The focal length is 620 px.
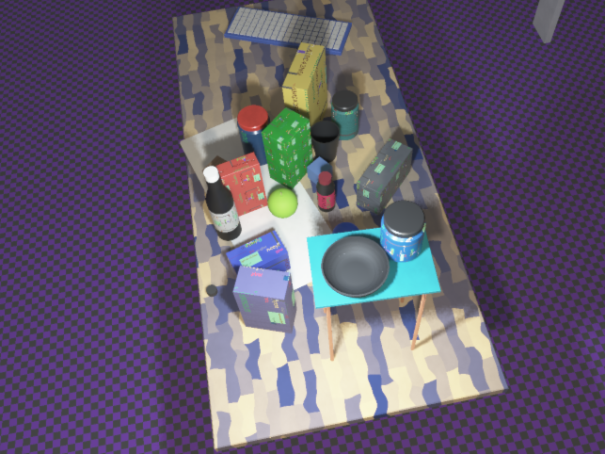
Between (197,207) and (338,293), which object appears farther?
(197,207)

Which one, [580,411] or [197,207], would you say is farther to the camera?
[580,411]

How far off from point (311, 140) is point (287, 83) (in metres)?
0.15

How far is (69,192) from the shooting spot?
8.629 ft

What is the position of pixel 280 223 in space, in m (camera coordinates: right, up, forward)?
(-0.052, 0.008, 1.483)

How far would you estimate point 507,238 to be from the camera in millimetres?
2367

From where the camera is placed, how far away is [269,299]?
1.20 m

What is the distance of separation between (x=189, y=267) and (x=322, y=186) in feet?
3.68

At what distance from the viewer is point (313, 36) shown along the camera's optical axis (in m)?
1.80

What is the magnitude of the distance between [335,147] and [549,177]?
4.413 feet

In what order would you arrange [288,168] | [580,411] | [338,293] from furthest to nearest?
[580,411] → [288,168] → [338,293]

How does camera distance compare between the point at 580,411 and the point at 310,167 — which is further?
the point at 580,411

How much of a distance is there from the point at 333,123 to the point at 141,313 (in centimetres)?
118.5

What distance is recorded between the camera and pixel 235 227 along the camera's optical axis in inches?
56.56

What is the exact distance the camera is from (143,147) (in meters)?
2.73

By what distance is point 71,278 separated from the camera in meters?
2.41

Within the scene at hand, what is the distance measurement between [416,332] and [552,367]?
3.651 ft

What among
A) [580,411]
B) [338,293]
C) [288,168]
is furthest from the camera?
[580,411]

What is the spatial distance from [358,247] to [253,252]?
0.35 metres

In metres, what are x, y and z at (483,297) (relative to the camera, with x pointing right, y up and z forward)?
(0.659, -0.256, 2.246)

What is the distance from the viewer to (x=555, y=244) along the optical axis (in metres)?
2.34

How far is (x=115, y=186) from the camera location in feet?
8.63

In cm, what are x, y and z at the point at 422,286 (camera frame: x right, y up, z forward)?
(20.3, -10.1, 104.1)
